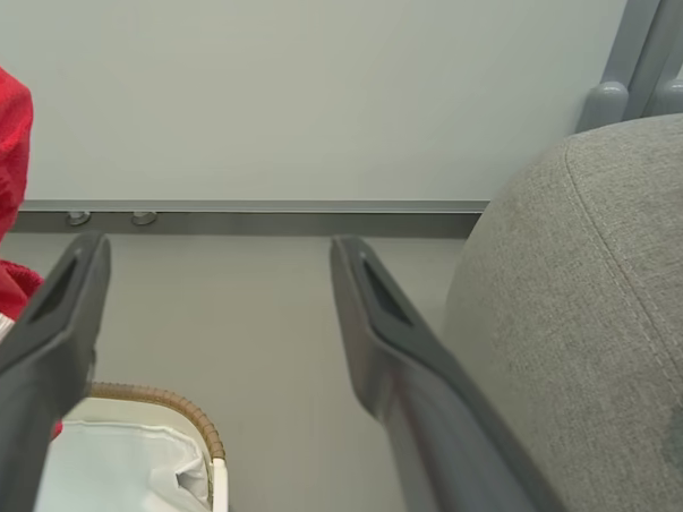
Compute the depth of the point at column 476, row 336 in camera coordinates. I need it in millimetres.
~396 millimetres
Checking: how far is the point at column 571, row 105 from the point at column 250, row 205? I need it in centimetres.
~37.7 centimetres
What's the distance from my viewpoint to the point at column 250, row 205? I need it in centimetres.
~72.5 centimetres
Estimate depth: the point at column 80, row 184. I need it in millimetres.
~684 millimetres
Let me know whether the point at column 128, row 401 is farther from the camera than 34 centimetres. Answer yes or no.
yes
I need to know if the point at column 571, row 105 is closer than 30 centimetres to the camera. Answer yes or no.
no
